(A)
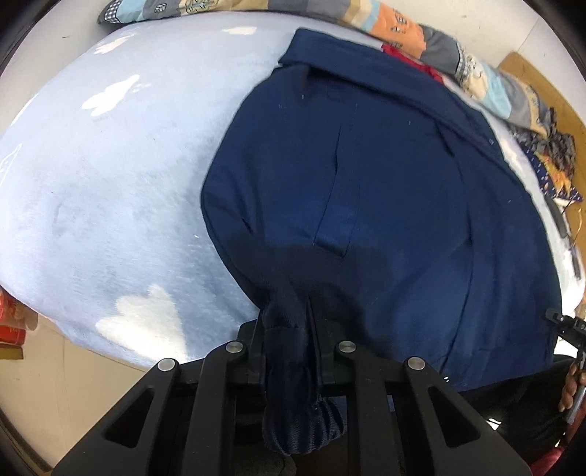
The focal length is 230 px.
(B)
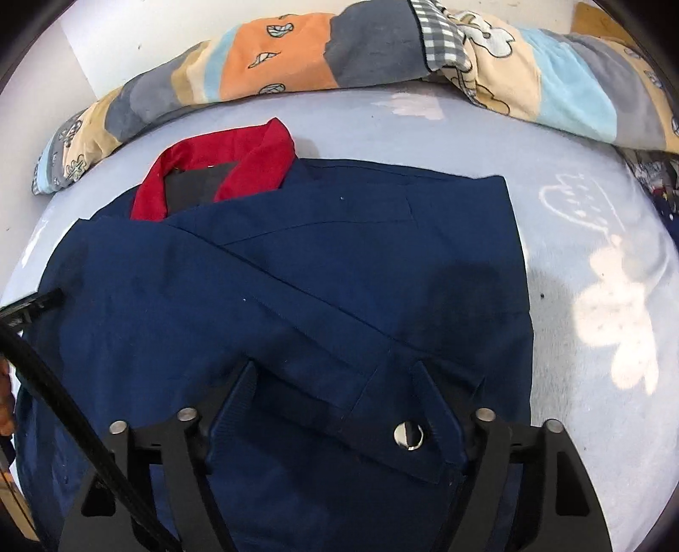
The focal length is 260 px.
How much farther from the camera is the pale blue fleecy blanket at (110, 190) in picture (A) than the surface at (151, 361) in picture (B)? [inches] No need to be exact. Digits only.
1

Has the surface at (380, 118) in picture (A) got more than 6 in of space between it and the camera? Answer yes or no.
Yes.

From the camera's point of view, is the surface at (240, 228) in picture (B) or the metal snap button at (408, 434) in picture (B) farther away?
surface at (240, 228) in picture (B)

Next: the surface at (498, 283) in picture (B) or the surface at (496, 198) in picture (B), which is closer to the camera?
surface at (498, 283) in picture (B)

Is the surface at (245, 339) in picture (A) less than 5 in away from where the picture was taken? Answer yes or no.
Yes.

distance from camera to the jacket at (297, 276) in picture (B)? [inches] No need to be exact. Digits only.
5

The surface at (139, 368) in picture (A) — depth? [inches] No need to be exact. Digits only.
4

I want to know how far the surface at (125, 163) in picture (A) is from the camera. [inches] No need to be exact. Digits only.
6

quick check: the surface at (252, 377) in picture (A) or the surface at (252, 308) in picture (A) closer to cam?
surface at (252, 377) in picture (A)

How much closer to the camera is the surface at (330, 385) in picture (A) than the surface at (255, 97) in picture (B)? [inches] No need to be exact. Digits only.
10

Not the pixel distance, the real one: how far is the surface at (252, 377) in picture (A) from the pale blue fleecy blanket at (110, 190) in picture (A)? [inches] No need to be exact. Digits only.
7

